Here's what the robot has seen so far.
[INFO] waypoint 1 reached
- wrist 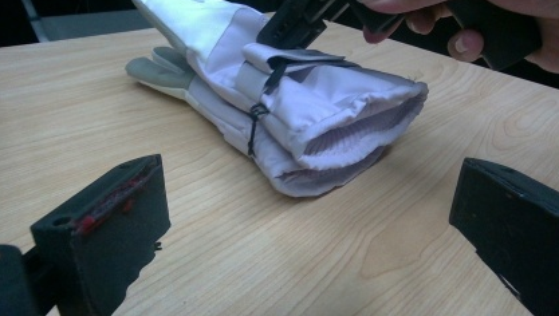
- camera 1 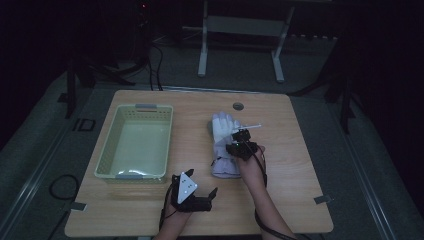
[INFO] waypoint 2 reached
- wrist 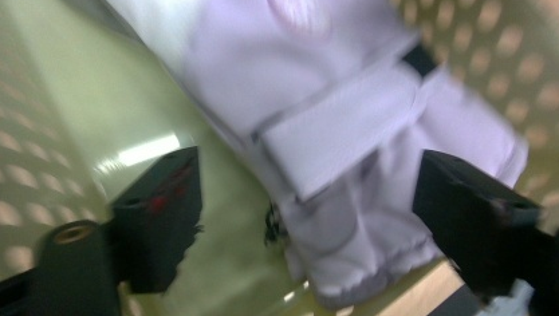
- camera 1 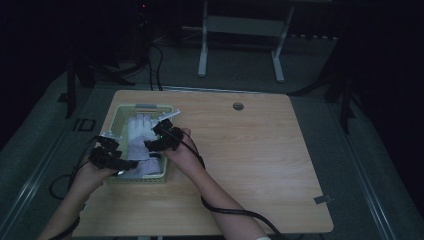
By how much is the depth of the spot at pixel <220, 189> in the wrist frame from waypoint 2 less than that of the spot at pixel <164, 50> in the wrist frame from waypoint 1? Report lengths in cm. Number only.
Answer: 11
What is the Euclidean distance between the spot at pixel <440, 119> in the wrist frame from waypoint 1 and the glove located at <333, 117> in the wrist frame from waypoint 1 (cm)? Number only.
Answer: 16
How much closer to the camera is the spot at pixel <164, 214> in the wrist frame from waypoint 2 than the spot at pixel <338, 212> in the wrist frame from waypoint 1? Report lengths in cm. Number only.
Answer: 10
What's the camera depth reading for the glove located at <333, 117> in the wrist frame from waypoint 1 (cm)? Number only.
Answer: 15
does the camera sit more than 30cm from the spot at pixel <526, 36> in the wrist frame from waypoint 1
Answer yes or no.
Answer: no
